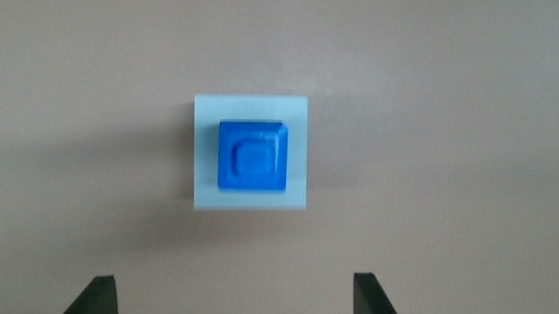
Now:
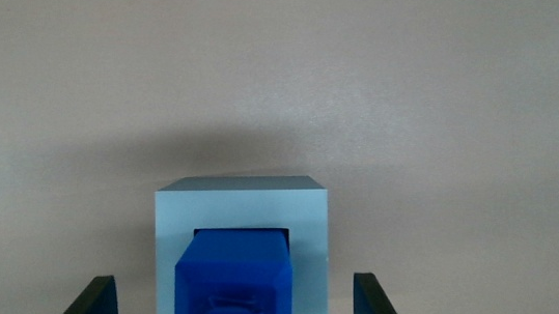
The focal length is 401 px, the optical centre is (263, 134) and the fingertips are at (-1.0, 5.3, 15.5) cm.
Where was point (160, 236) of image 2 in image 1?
[197, 125]
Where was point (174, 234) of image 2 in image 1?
[207, 123]
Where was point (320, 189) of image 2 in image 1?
[303, 97]
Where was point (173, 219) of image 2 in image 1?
[207, 113]
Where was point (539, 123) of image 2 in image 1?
[454, 68]
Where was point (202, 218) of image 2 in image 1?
[226, 112]
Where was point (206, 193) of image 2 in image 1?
[229, 96]
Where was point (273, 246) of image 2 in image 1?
[275, 122]
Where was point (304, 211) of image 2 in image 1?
[292, 111]
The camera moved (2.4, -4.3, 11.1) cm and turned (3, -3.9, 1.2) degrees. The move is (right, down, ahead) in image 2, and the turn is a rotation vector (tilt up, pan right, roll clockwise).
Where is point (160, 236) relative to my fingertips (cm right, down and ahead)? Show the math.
Same point in image 1: (197, 125)
Lens distortion: small
With the camera's turn undone = (197, 125) rotated by (-3, 3.9, -1.2) degrees = (225, 147)
Disparity in y = 147 - 236 = -89 px
Pixels from centre = 147 - 134 = 13 px
Depth = (focal length * move down - pixels from centre * move ahead) / disparity = (401 * (-4.3) - 13 * 11.1) / (-89) = (-1724.3 - 144.3) / (-89) = -1868.6 / (-89) = 21.0 cm
Right of the camera = (x - centre x) * depth / focal length = (160 - 263) * 21.0 / 401 = -5.4 cm
Down from the camera = (y - centre y) * depth / focal length = (236 - 134) * 21.0 / 401 = 5.3 cm
From the fingertips = (right, down, depth) - fingertips = (-5.4, 5.3, 21.0) - (-1.0, 5.3, 15.5) = (-4.4, 0.0, 5.5) cm
Is that point where the fingertips would close? no
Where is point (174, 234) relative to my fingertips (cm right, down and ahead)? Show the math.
Same point in image 1: (207, 123)
Lens distortion: small
With the camera's turn undone = (207, 123) rotated by (-3, 3.9, -1.2) degrees = (235, 145)
Disparity in y = 145 - 234 = -89 px
Pixels from centre = 145 - 134 = 11 px
Depth = (focal length * move down - pixels from centre * move ahead) / disparity = (401 * (-4.3) - 11 * 11.1) / (-89) = (-1724.3 - 122.1) / (-89) = -1846.4 / (-89) = 20.7 cm
Right of the camera = (x - centre x) * depth / focal length = (174 - 263) * 20.7 / 401 = -4.6 cm
Down from the camera = (y - centre y) * depth / focal length = (234 - 134) * 20.7 / 401 = 5.2 cm
From the fingertips = (right, down, depth) - fingertips = (-4.6, 5.2, 20.7) - (-1.0, 5.3, 15.5) = (-3.6, -0.1, 5.2) cm
Is that point where the fingertips would close? no
